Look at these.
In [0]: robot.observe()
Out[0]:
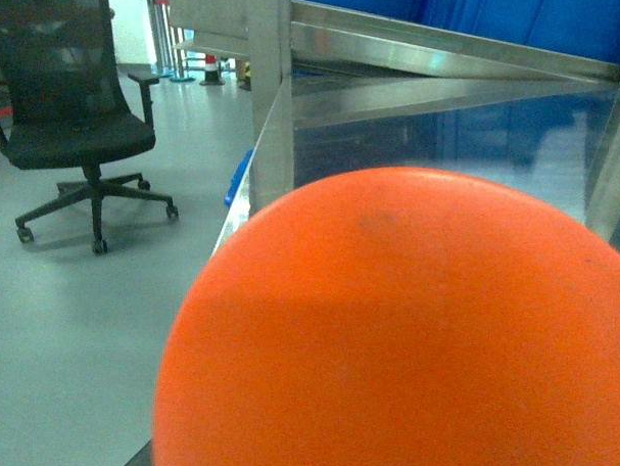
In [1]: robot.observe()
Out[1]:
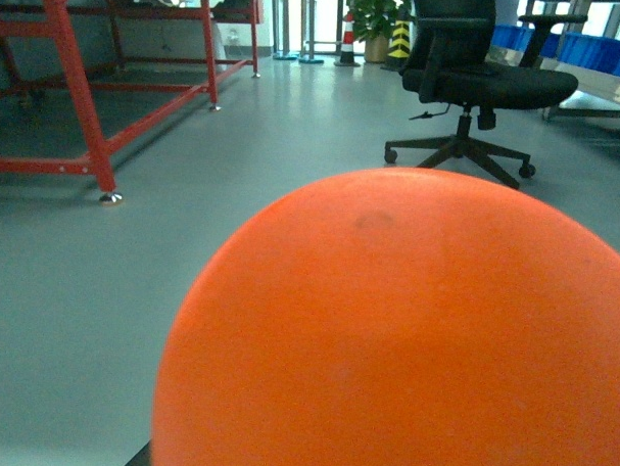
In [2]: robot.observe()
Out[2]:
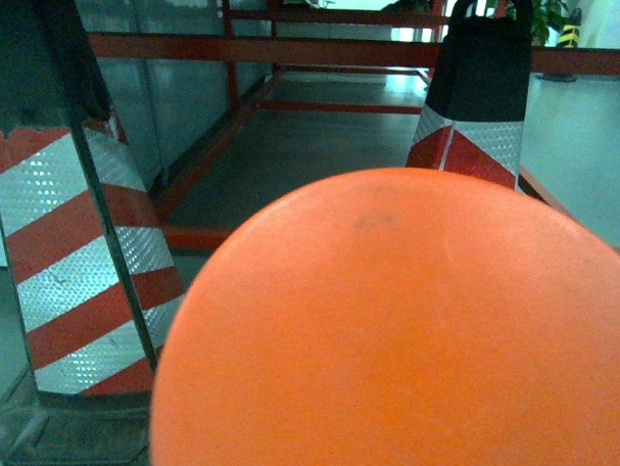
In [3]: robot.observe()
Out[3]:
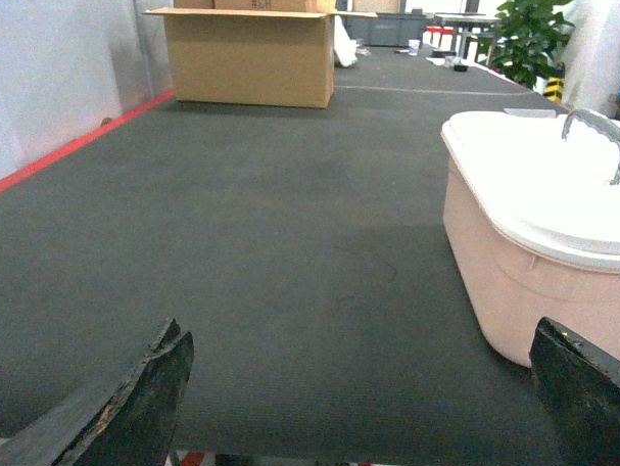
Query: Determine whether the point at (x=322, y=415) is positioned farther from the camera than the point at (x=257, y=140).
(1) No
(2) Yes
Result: (1) No
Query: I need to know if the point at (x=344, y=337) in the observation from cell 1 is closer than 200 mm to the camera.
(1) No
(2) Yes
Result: (2) Yes
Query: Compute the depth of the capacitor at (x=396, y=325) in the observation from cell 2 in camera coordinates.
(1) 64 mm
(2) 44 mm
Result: (1) 64 mm
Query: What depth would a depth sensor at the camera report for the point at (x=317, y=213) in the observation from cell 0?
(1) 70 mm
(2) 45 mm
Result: (1) 70 mm
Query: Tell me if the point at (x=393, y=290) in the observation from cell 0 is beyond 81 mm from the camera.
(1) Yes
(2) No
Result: (2) No
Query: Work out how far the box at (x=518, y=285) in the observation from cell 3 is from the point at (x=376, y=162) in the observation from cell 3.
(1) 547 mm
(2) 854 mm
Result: (1) 547 mm
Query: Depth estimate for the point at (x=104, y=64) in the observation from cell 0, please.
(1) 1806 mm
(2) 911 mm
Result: (1) 1806 mm
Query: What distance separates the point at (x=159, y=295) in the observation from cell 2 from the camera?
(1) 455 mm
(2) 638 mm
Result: (2) 638 mm
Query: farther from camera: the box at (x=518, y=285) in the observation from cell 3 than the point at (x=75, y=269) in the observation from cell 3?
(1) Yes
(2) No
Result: (2) No
